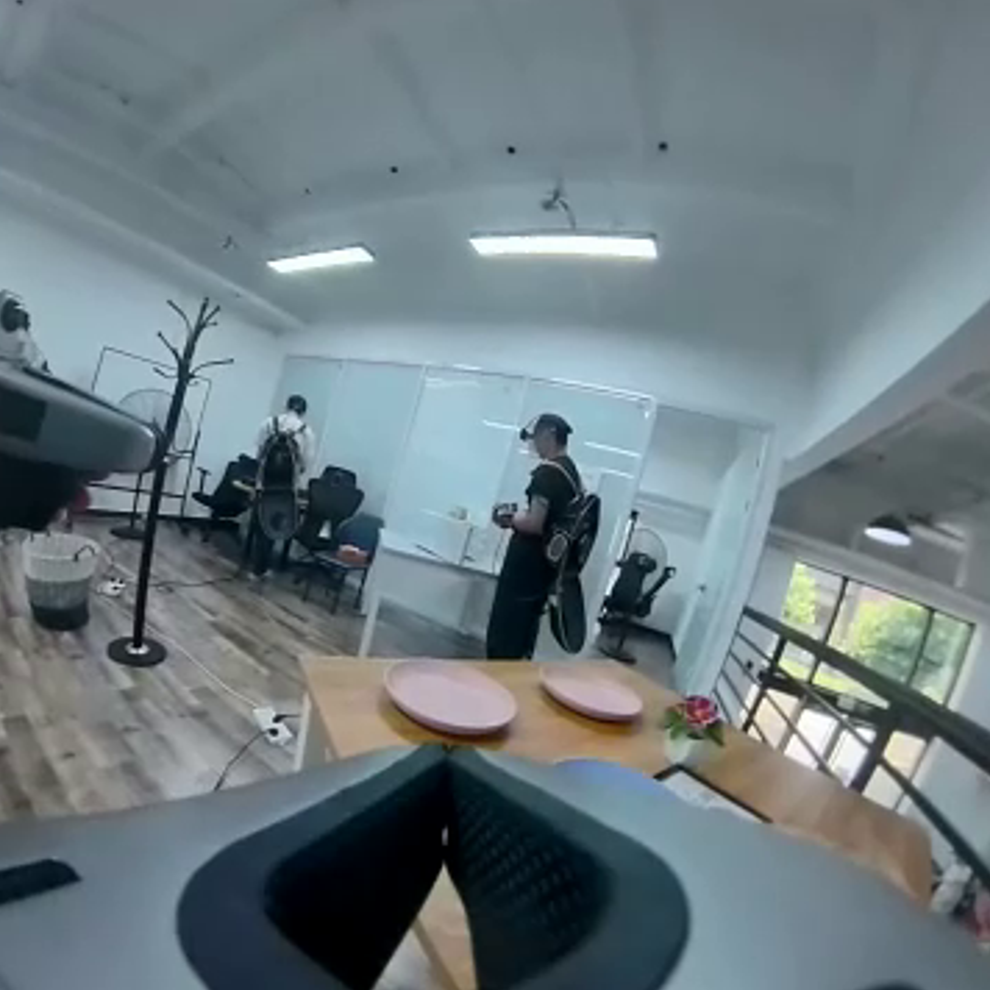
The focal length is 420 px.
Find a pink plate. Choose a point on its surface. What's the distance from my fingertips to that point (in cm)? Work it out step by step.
Where the fingertips would meet: at (421, 748), depth ≈ 10.7 cm
Pink plate: at (446, 696), depth ≈ 77.3 cm
Forward = object depth - fingertip depth = 77.3 - 10.7 = 66.6 cm
Right of the fingertips ≈ 0.5 cm
Down from the fingertips ≈ 22.5 cm
Total distance = sqrt(forward^2 + right^2 + down^2) = sqrt(66.6^2 + 0.5^2 + 22.5^2) = 70.3 cm
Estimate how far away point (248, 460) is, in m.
4.823
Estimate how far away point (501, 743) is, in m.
0.665
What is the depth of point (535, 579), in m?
2.216
